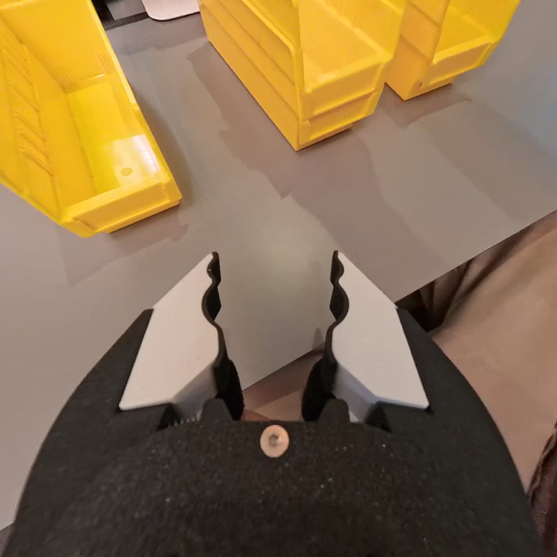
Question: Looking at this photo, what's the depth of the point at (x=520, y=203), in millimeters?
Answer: 245 mm

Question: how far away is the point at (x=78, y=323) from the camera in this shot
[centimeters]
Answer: 21.3 cm

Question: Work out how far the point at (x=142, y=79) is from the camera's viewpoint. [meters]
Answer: 0.330 m

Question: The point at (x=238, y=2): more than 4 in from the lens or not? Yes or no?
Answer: Yes

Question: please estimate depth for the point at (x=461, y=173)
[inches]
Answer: 10.3 in

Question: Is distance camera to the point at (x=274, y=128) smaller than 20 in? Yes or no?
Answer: Yes

